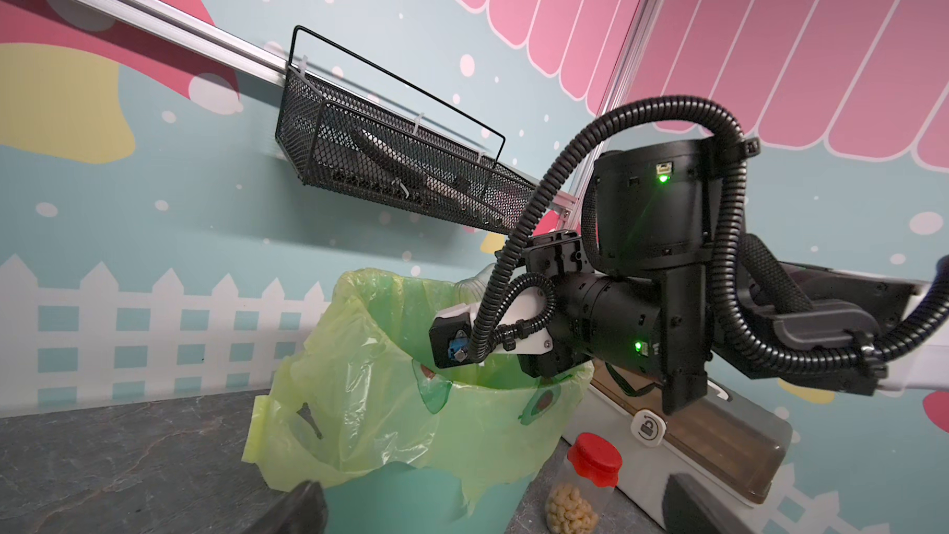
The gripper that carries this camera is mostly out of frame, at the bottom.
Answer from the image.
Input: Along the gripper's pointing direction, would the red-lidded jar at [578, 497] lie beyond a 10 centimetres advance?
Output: Yes
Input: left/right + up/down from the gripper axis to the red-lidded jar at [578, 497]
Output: 11.8 centimetres right, 33.6 centimetres down
